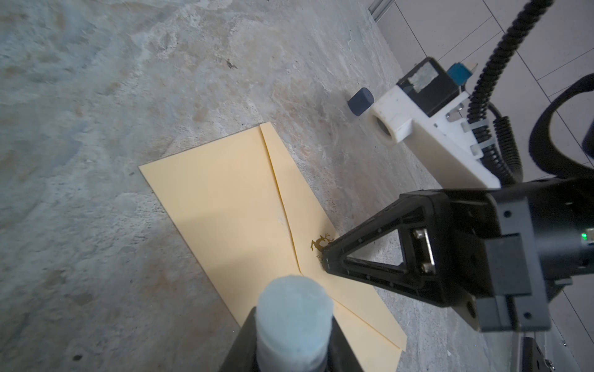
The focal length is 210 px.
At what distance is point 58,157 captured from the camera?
0.339 feet

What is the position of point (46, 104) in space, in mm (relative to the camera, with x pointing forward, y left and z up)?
(108, 125, 46)

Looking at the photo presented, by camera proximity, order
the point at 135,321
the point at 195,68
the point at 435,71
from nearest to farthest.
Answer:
the point at 135,321 → the point at 435,71 → the point at 195,68

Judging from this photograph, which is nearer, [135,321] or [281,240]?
[135,321]

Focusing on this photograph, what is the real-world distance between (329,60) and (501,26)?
435 mm

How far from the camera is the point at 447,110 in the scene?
13.0 centimetres

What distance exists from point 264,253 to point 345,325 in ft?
0.276

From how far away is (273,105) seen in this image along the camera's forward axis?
20.5 cm

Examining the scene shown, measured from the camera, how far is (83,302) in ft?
0.298

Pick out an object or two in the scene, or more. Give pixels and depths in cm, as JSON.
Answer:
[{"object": "small gold emblem", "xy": [318, 245], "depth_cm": 17.2}]

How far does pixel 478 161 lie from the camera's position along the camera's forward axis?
0.143m

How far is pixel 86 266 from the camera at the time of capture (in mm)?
95

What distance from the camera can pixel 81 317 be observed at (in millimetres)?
89

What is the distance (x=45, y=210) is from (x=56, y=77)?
0.239 ft

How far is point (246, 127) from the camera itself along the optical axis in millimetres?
176

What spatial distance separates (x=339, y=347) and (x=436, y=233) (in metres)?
0.097

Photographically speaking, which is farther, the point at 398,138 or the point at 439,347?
the point at 439,347

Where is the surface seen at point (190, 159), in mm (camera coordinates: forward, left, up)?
(139, 65, 24)
